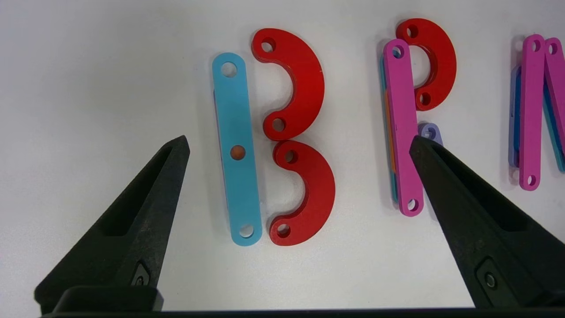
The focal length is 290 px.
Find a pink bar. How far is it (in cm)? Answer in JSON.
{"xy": [397, 64], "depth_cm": 20.2}
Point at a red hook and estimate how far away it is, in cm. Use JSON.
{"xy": [291, 53], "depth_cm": 18.5}
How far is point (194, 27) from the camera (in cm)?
17.6
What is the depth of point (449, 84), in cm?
22.0
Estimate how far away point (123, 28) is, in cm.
16.6
